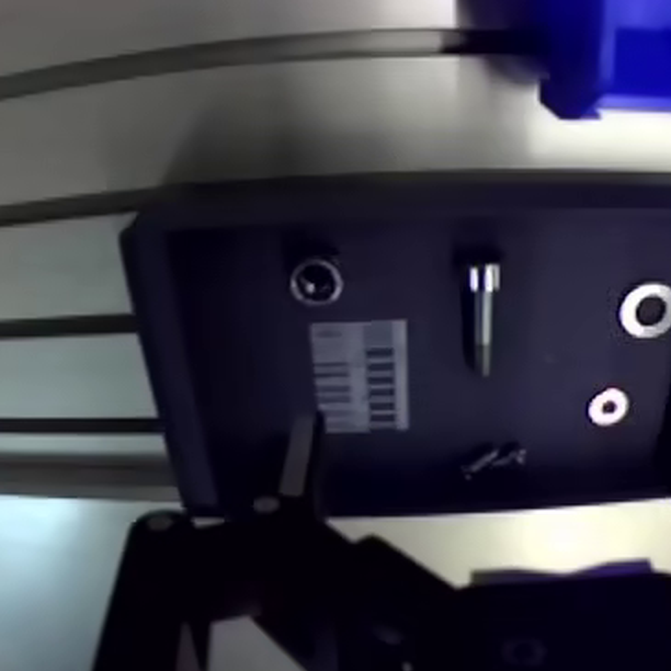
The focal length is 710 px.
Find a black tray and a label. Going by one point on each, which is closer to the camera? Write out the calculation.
Black tray: at (583, 238), depth ≈ 24.4 cm
Label: at (359, 361), depth ≈ 26.9 cm
Compare the depths: 24.4 < 26.9
Answer: black tray
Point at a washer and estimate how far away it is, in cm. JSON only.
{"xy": [651, 291], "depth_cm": 25.0}
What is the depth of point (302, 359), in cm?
26.9
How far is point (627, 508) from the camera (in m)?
0.304
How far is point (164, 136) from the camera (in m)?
0.233
